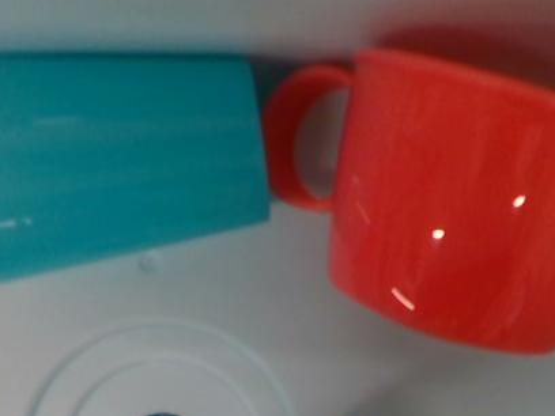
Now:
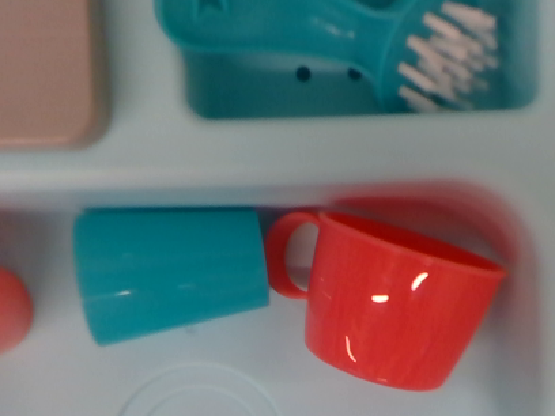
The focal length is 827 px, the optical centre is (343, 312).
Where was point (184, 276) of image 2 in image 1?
[123, 160]
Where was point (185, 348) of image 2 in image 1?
[140, 296]
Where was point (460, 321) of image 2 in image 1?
out of view
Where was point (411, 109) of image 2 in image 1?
out of view
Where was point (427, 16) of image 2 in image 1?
out of view
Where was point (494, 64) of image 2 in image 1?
out of view
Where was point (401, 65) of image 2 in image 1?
out of view
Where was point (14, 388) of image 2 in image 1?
out of view
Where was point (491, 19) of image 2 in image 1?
out of view
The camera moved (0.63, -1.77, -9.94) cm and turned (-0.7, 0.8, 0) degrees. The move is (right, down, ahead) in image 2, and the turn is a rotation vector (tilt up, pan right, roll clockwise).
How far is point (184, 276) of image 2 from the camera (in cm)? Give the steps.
In image 1: (123, 160)
Lens distortion: small
Without the rotation = (123, 160) rotated by (0.7, -0.8, 0) degrees = (110, 149)
Shift in y = 149 − 276 = -127 px
Pixels from centre = 149 − 312 = -163 px
Depth = (focal length × move down − pixels from centre × move ahead) / shift = (827 × (-1.77) − (-163) × (-9.94)) / (-127) = (-1463.79 − 1620.22) / (-127) = -3084.01 / (-127) = 24.3 cm
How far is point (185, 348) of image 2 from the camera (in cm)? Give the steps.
In image 1: (140, 296)
Lens distortion: small
Without the rotation = (140, 296) rotated by (0.7, -0.8, 0) degrees = (128, 286)
Shift in y = 286 − 348 = -62 px
Pixels from centre = 286 − 312 = -26 px
Depth = (focal length × move down − pixels from centre × move ahead) / shift = (827 × (-1.77) − (-26) × (-9.94)) / (-62) = (-1463.79 − 258.44) / (-62) = -1722.23 / (-62) = 27.8 cm
